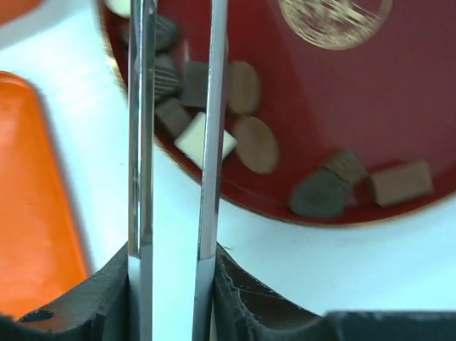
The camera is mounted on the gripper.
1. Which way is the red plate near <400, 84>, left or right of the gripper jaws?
right
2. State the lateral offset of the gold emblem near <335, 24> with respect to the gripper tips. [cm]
10.5 cm right
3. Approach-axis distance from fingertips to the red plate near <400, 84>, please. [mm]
133 mm
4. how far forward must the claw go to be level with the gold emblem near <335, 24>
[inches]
6.2 in
